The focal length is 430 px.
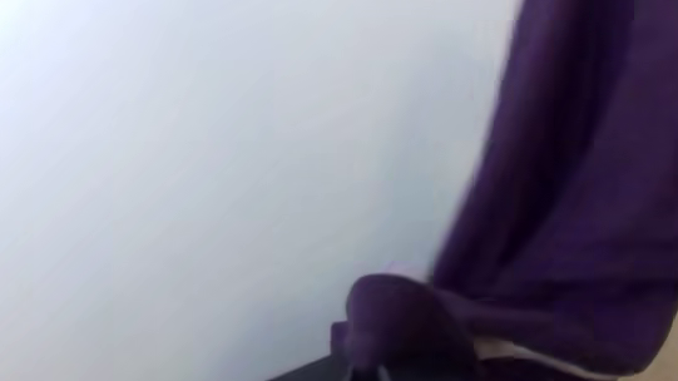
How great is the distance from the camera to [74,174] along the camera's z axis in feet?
1.541

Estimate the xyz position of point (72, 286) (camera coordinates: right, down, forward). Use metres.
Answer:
(-0.362, 0.116, 0.492)

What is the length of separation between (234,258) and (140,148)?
0.611 feet

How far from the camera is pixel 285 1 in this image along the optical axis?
0.493 meters

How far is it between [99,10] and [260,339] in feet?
1.601

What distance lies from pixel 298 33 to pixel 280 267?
0.302 meters

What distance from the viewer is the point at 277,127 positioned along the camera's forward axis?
525mm

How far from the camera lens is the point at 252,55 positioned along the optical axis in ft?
1.635

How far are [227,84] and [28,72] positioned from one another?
0.875 ft

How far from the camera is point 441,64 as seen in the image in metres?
0.558

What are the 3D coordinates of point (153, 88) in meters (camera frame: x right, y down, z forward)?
(-0.221, -0.127, 0.476)

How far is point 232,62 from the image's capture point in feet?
1.622

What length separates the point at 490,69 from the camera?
0.576 m

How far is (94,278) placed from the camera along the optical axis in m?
0.500

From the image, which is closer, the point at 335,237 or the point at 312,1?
the point at 312,1
